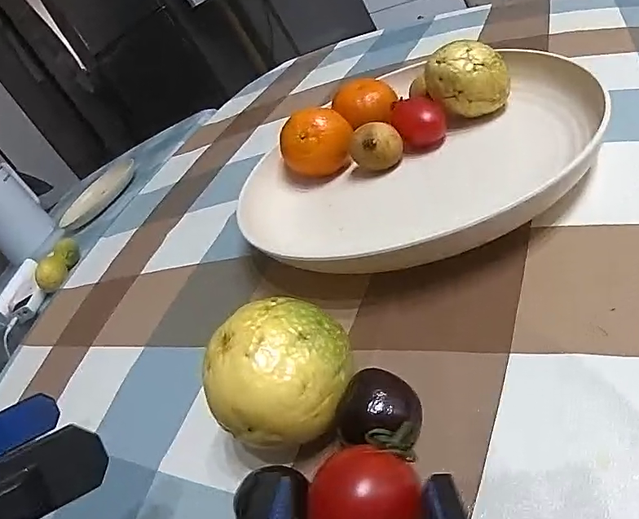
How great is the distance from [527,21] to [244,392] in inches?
16.79

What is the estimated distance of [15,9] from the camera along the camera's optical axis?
214.2 centimetres

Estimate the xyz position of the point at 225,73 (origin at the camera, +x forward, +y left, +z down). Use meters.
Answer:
(2.146, 0.427, -0.859)

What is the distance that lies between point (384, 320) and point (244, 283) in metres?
0.096

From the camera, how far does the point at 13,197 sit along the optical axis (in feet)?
3.325

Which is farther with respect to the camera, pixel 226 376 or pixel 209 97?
pixel 209 97

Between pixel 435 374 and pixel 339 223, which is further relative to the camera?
pixel 339 223

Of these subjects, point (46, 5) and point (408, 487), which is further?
point (46, 5)

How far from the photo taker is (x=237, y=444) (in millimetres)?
180

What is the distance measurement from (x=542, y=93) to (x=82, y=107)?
2868mm

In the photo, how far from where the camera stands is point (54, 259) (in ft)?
2.351

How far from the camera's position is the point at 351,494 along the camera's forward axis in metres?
0.111

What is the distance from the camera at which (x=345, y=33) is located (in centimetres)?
228.9

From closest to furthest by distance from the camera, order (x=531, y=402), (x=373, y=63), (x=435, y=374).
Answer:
1. (x=531, y=402)
2. (x=435, y=374)
3. (x=373, y=63)

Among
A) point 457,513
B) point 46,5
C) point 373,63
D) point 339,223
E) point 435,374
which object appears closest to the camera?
point 457,513

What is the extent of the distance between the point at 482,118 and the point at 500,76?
29 millimetres

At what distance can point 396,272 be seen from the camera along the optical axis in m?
0.210

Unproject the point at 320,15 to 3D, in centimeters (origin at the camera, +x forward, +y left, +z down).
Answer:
(225.4, 1.2, -120.9)

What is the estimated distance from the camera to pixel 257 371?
138mm

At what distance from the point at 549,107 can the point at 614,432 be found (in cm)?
19.2

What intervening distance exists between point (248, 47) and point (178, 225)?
2095 mm

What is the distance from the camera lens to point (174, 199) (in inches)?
16.86

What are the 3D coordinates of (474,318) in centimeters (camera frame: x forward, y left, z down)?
(17.1, -5.5, 2.0)
